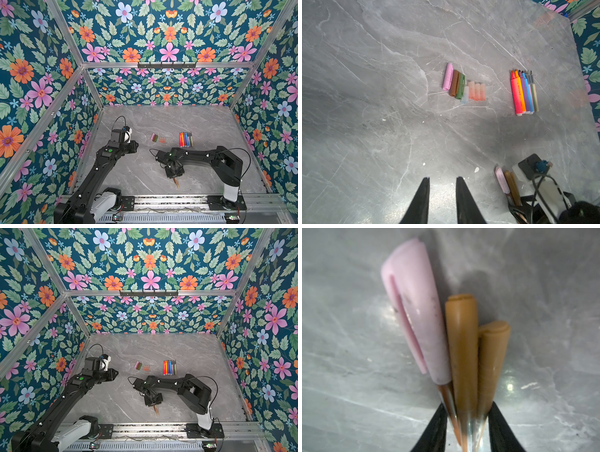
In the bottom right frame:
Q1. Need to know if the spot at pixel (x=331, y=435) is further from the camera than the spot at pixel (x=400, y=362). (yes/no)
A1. Yes.

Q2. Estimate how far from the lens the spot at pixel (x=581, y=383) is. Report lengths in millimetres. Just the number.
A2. 82

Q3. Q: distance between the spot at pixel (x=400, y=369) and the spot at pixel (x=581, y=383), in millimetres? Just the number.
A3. 128

